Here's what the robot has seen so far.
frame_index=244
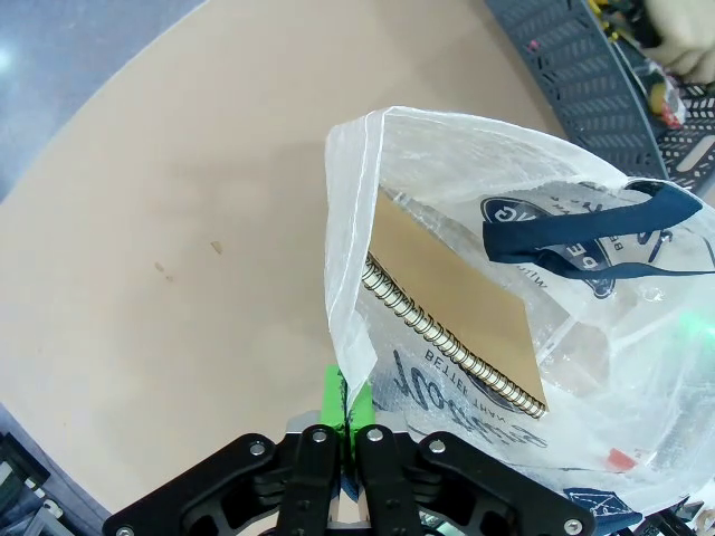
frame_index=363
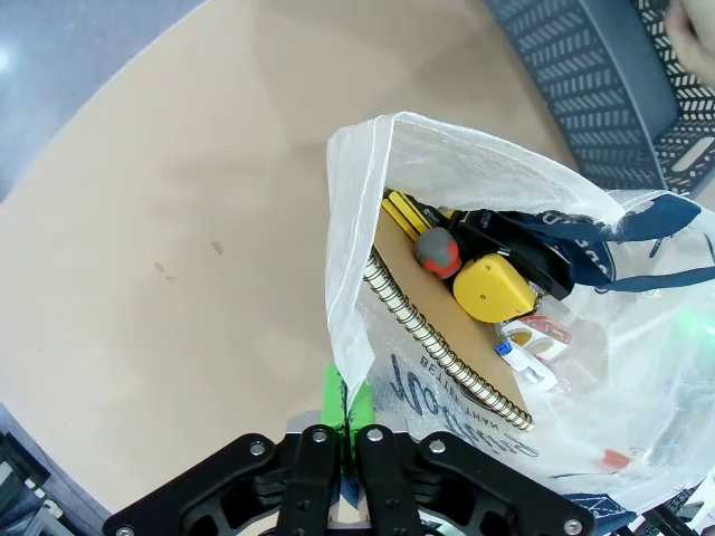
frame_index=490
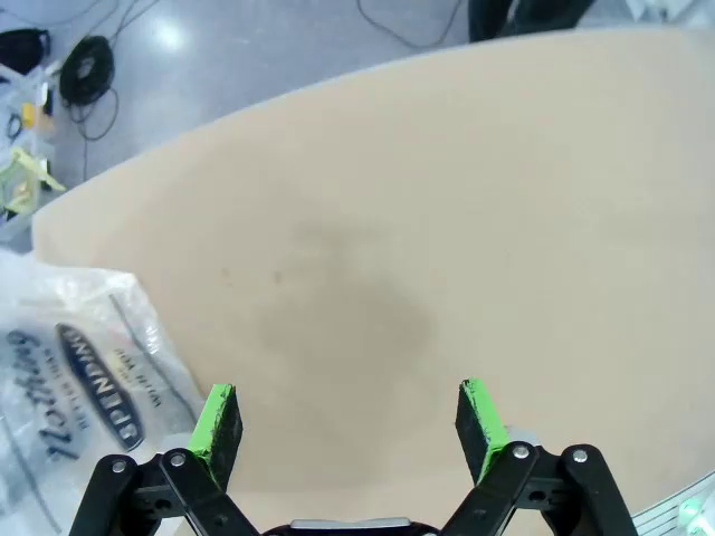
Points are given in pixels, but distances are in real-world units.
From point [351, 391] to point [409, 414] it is 2.5 inches.
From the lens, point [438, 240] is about 15.1 inches away.
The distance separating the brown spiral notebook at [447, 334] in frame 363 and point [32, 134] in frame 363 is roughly 60.6 inches.
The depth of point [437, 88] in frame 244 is 12.9 inches.
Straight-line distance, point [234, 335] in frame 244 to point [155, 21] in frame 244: 48.0 inches.
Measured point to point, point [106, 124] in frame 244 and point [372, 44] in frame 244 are 9.8 inches apart.
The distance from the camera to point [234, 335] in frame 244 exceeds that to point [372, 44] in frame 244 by 2.0 inches.
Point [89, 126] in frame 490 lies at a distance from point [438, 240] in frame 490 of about 70.2 inches.
